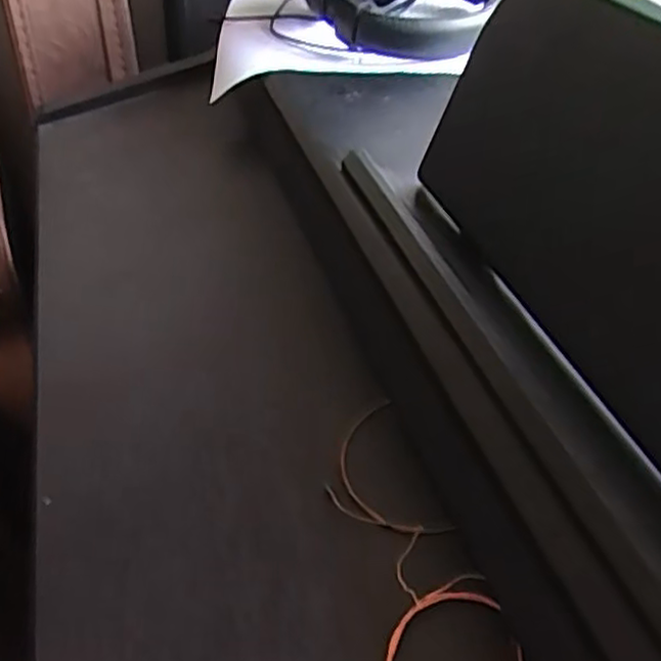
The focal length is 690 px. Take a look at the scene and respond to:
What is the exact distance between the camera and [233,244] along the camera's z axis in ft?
1.69

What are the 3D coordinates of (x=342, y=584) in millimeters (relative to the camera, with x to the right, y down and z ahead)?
(5, 109, 291)

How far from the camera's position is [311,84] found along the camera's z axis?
1.880ft

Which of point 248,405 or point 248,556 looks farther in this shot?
point 248,405

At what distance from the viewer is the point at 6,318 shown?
965 millimetres

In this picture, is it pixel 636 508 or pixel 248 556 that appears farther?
pixel 248 556

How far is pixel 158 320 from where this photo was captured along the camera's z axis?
0.48 metres

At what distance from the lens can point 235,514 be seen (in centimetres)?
32.7

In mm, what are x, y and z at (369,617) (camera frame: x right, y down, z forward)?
(16, 117, 277)

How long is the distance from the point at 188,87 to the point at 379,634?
0.59 meters

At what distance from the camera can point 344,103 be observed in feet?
1.74

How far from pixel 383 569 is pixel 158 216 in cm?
35.3

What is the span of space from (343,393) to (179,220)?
233mm

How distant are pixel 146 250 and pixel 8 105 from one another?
846 mm

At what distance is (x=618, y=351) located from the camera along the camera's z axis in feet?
1.59

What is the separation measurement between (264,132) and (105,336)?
218 millimetres

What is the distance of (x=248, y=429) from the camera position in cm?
38.2

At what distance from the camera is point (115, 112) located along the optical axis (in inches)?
27.12

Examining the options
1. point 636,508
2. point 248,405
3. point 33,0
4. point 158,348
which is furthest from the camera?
point 33,0

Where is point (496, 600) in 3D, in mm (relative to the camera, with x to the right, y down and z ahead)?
(67, 109, 280)

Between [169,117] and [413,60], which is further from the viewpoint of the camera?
[169,117]

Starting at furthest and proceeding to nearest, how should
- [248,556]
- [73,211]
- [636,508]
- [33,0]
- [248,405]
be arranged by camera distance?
1. [33,0]
2. [73,211]
3. [248,405]
4. [248,556]
5. [636,508]

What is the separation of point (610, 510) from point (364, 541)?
111 millimetres
